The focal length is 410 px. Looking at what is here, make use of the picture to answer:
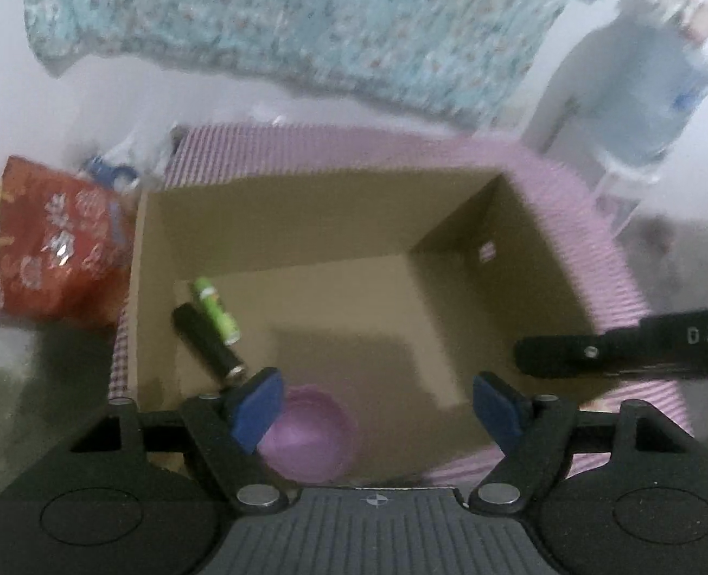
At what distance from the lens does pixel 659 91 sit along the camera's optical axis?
2.270 feet

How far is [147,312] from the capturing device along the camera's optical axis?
23.7 cm

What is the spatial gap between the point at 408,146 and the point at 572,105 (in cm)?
78.9

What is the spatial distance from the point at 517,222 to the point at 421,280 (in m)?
0.11

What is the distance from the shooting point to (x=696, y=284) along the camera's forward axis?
4.003 ft

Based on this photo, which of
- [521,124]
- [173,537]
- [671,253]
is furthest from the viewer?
[671,253]

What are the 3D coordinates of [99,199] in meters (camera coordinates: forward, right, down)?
(0.722, -0.540, -0.180)

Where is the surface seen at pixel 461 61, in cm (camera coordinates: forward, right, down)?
(84.4, 25.3, -54.4)

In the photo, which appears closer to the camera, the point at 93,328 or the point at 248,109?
the point at 93,328

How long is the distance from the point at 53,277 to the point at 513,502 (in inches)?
28.83

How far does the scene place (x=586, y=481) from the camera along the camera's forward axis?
5.9cm

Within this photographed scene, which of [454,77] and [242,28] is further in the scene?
[454,77]

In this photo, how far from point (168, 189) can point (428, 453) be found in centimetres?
28.0

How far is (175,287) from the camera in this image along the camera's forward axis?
33.8cm

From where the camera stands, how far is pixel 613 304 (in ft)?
1.37

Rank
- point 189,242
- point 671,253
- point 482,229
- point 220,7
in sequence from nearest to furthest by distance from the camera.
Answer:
1. point 189,242
2. point 482,229
3. point 220,7
4. point 671,253

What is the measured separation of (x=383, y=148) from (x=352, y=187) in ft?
0.72

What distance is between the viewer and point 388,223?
14.31 inches

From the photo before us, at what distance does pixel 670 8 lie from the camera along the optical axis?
59.4 centimetres

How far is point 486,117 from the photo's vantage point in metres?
0.98

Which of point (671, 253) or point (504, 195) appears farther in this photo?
point (671, 253)

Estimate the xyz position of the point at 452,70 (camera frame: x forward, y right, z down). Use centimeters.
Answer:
(86.5, 23.2, -52.6)

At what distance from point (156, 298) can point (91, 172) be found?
781 mm
